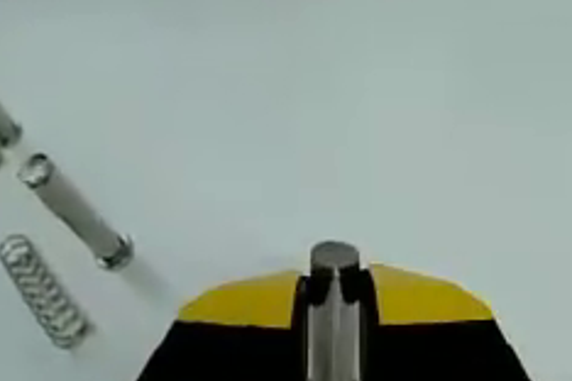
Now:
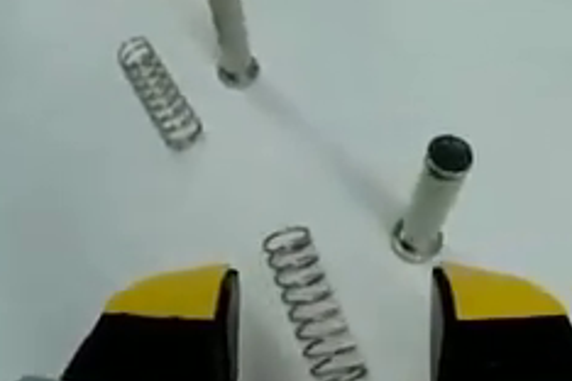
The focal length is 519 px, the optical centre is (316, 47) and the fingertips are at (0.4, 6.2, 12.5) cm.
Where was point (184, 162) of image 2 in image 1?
[77, 357]
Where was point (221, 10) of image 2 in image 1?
[63, 210]
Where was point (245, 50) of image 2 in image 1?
[109, 234]
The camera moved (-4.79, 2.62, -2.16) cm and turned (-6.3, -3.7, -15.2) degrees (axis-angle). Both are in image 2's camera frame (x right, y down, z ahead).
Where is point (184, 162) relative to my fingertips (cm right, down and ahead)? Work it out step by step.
In image 1: (77, 357)
Lens distortion: too large to triangulate
Depth: about 17.7 cm
Right of the camera: about -4.7 cm
Down from the camera: about 4.1 cm
From the fingertips = (right, down, depth) - fingertips = (-4.7, 4.1, 17.7) - (0.4, 6.2, 12.5) = (-5.1, -2.1, 5.2) cm
Between the fingers? no
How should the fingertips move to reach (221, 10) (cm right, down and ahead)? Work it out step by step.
In image 1: (63, 210)
Lens distortion: too large to triangulate
Depth: about 17.8 cm
Right of the camera = (x - centre x) * depth / focal length = (221 - 316) * 17.8 / 519 = -3.3 cm
Down from the camera = (y - centre y) * depth / focal length = (10 - 47) * 17.8 / 519 = -1.3 cm
From the fingertips = (right, down, depth) - fingertips = (-3.3, -1.3, 17.8) - (0.4, 6.2, 12.5) = (-3.7, -7.5, 5.3) cm
Between the fingers? no
